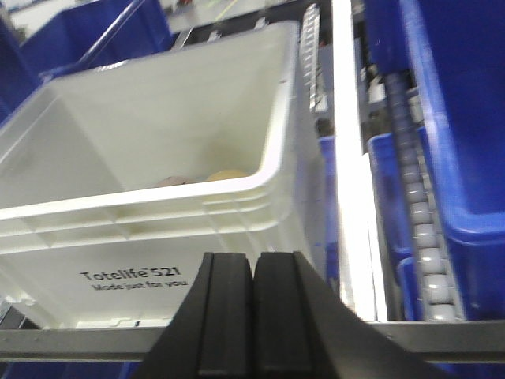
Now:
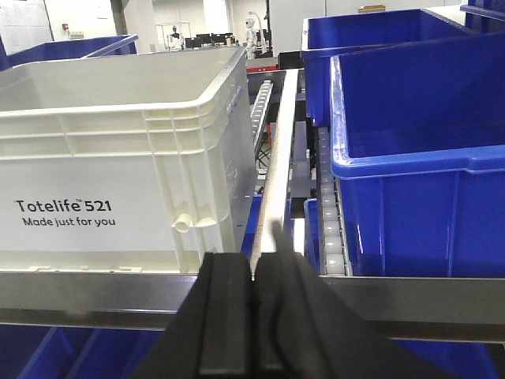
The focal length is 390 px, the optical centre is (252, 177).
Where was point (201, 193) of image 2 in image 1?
hidden
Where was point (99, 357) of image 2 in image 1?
hidden
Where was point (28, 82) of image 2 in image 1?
[58, 103]
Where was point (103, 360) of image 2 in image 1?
hidden
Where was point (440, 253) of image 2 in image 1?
out of view
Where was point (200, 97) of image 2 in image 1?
[265, 165]
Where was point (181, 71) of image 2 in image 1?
[220, 66]
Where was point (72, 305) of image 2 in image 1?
hidden
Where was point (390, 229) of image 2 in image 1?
out of view
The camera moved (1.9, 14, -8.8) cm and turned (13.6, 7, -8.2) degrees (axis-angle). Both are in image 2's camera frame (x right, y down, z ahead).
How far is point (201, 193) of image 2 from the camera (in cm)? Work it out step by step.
Match in image 1: hidden, so can't triangulate
Depth by eye ≈ 42.3 cm
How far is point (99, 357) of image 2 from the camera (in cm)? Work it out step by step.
Match in image 1: hidden, so can't triangulate
Depth by eye ≈ 88.7 cm
